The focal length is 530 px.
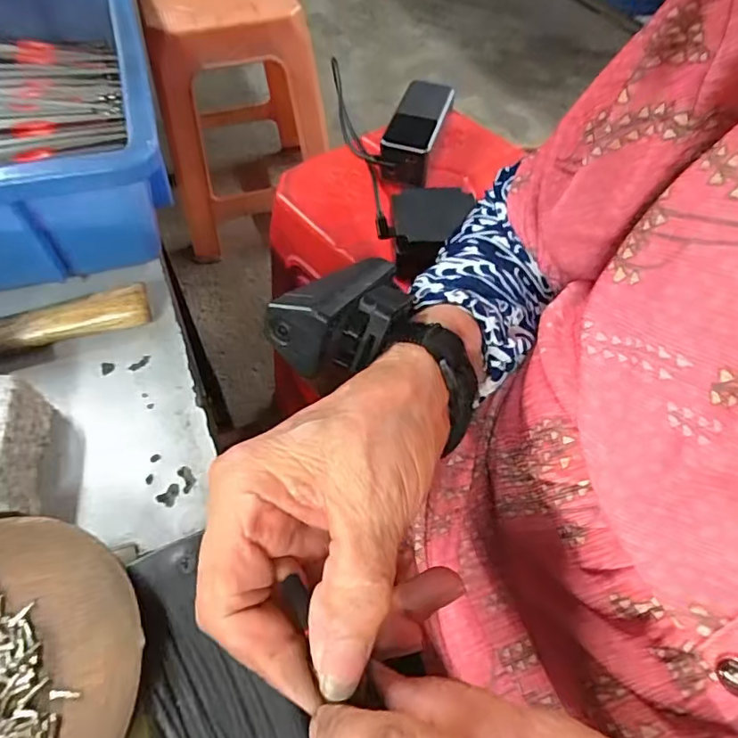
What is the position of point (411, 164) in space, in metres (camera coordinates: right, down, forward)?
(0.045, -0.216, 0.561)

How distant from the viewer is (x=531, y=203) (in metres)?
0.293

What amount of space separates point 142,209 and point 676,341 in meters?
0.256

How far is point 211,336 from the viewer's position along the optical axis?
111.8 cm

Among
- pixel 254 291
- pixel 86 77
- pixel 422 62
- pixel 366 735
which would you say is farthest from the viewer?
pixel 422 62

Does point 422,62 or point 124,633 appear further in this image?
point 422,62

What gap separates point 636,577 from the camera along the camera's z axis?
189mm

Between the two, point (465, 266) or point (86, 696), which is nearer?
point (86, 696)

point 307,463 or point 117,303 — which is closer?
point 307,463

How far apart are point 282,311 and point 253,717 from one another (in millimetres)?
146

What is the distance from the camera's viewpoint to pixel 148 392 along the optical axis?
266mm

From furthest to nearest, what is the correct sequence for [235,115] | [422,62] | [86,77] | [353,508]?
[422,62] → [235,115] → [86,77] → [353,508]

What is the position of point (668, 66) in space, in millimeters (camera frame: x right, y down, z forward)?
(103, -104, 183)

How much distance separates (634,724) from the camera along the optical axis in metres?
0.202

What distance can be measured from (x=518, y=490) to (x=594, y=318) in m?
0.088

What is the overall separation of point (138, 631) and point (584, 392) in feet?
0.603

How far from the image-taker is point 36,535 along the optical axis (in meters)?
0.206

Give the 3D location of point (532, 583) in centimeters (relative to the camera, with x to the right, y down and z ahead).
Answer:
(7.1, 9.4, 23.2)

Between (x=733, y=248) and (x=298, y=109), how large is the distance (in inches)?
42.83

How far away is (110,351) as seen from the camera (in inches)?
11.00

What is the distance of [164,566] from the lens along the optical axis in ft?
0.675

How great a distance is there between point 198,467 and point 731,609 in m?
0.208

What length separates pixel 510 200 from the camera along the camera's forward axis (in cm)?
31.6
